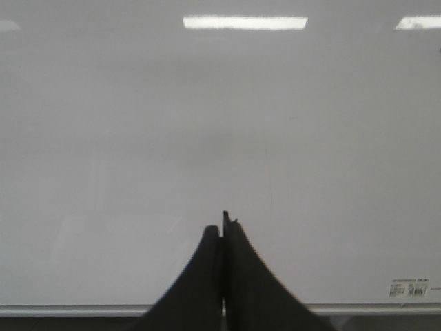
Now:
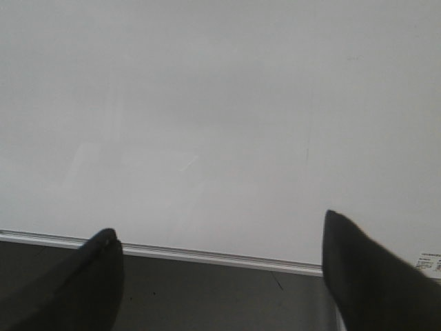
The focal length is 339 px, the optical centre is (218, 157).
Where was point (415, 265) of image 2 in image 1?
[388, 292]
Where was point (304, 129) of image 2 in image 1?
[264, 177]
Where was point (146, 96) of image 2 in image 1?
[123, 162]
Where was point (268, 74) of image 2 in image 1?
[226, 133]
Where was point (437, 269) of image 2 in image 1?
[409, 294]
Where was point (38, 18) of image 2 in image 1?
[27, 106]
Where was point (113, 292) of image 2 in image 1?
on the gripper
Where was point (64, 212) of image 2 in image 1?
[51, 280]
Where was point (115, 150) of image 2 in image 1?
[98, 214]
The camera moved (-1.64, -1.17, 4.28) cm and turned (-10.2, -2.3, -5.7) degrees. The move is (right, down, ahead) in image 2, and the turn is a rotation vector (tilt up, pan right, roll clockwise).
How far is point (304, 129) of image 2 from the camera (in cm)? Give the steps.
Match in image 1: (264, 177)
Lens distortion: small
With the camera's turn undone = (264, 177) rotated by (10.2, 2.3, 5.7) degrees = (279, 122)
Disparity in x = 279 - 304 = -25 px
Pixels from centre = 279 - 218 = 61 px
Depth = (focal length * move right - pixels from centre * move ahead) / disparity = (339 * (-1.64) - 61 * 4.28) / (-25) = (-555.96 - 261.08) / (-25) = -817.04 / (-25) = 32.7 cm
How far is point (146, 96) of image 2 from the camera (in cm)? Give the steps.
Match in image 1: (123, 162)
Lens distortion: small
With the camera's turn undone = (123, 162) rotated by (10.2, 2.3, 5.7) degrees = (139, 93)
Disparity in x = 139 - 146 = -7 px, too small to triangulate
Depth: about 31.9 cm
